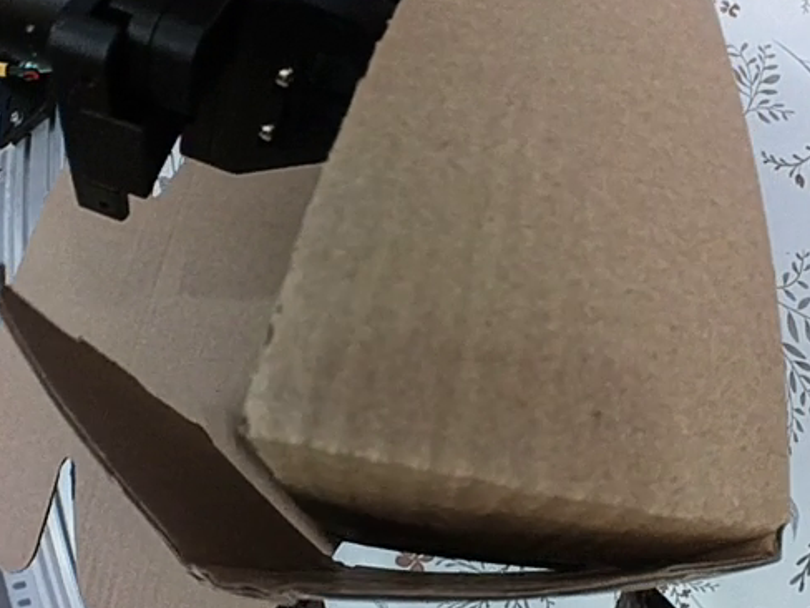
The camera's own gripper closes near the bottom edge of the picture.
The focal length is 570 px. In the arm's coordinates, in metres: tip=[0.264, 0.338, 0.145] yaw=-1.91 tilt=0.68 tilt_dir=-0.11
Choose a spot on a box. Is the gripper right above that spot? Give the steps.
Box: pixel (219, 246)
Where the gripper would land: (529, 515)
Offset right in the picture ≈ -0.094 m
Offset up in the picture ≈ 0.096 m
Picture right, in the arm's axes = (cos(yaw), sin(yaw)) = (cos(-1.91), sin(-1.91)) = (-0.333, -0.943)
Picture up, in the arm's axes = (-sin(yaw), cos(yaw)) = (0.943, -0.333)
Move = offset right × picture right + offset up × picture up = -0.094 × (-0.333, -0.943) + 0.096 × (0.943, -0.333) = (0.122, 0.057) m
Goal = tip + move = (0.264, 0.338) + (0.122, 0.057) = (0.386, 0.395) m
Distance to move = √(0.122² + 0.057²) = 0.135 m
Lined up (within 0.02 m)? 0.135 ≥ 0.02, so no
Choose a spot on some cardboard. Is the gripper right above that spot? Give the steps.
Cardboard: pixel (522, 362)
Where the gripper would land: (529, 515)
Offset right in the picture ≈ 0.014 m
Offset up in the picture ≈ 0.038 m
Picture right, in the arm's axes = (cos(yaw), sin(yaw)) = (cos(-1.91), sin(-1.91)) = (-0.333, -0.943)
Picture up, in the arm's axes = (-sin(yaw), cos(yaw)) = (0.943, -0.333)
Move = offset right × picture right + offset up × picture up = 0.014 × (-0.333, -0.943) + 0.038 × (0.943, -0.333) = (0.031, -0.026) m
Goal = tip + move = (0.264, 0.338) + (0.031, -0.026) = (0.295, 0.312) m
Distance to move = √(0.031² + (-0.026)²) = 0.040 m
Lined up (within 0.02 m)? 0.040 ≥ 0.02, so no
